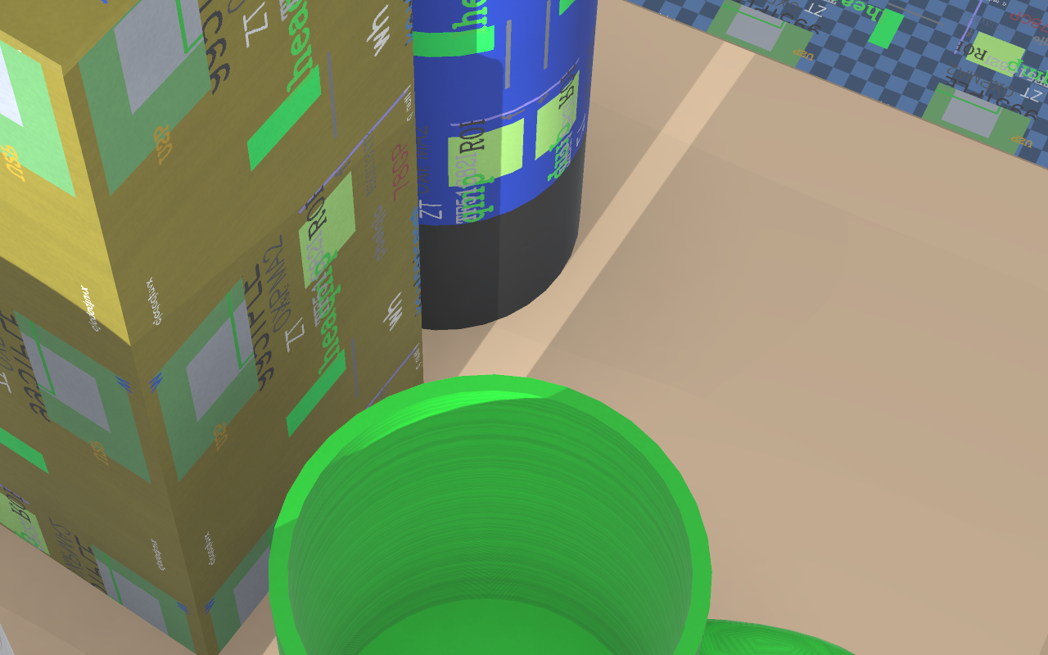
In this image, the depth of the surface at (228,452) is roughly 38.4 centimetres.
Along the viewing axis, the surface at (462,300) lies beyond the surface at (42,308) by 12.4 centimetres.
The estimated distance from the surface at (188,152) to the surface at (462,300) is 15.5 centimetres.
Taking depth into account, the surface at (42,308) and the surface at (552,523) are 10.8 centimetres apart.
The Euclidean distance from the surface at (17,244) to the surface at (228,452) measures 7.2 centimetres.
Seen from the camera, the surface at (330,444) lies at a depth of 36.0 centimetres.
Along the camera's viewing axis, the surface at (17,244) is 32.4 centimetres out.
